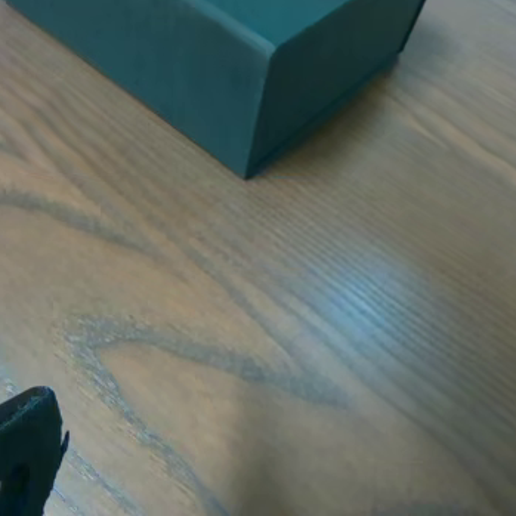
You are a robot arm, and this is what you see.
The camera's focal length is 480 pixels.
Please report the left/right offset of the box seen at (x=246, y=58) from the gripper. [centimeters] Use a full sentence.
Lining my fingers up with the box seen at (x=246, y=58) takes a sideways move of 1.7 centimeters left.
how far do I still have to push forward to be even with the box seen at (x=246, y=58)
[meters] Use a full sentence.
The box seen at (x=246, y=58) lies ahead of the gripper tips, along the gripper axis, by 0.142 meters.
